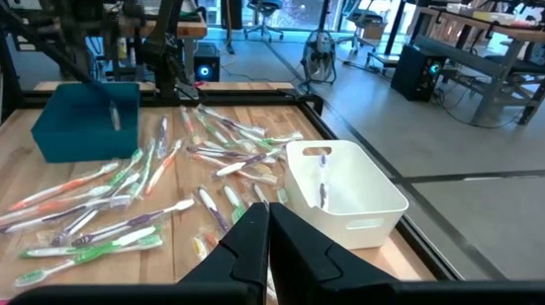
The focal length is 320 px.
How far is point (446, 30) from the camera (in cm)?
325.5
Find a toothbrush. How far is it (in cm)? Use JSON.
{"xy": [79, 182], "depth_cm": 55.4}
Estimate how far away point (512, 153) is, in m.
2.517
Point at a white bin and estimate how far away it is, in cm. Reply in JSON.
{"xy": [360, 216], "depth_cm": 43.2}
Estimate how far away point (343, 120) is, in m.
2.784
